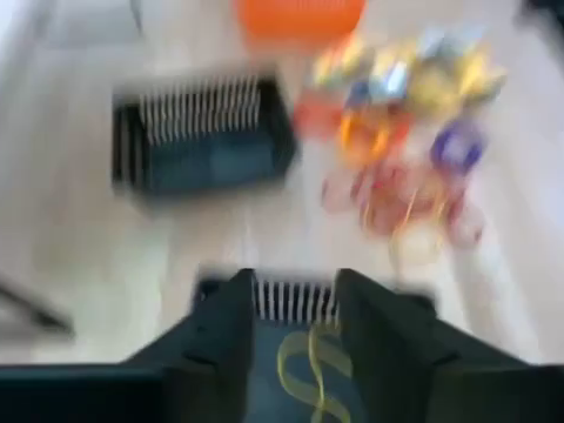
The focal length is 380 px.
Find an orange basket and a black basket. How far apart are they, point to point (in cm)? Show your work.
Orange basket: at (309, 22), depth ≈ 43.0 cm
Black basket: at (202, 133), depth ≈ 39.5 cm
Gap in the image plane ≈ 17.7 cm
Depth gap = 43.0 - 39.5 = 3.5 cm
Total distance = √(gap in the image plane² + depth gap²) = √(17.7² + 3.5²) = 18.0 cm
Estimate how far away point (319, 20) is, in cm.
42.4
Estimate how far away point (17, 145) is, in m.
0.41
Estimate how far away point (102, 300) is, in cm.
31.1
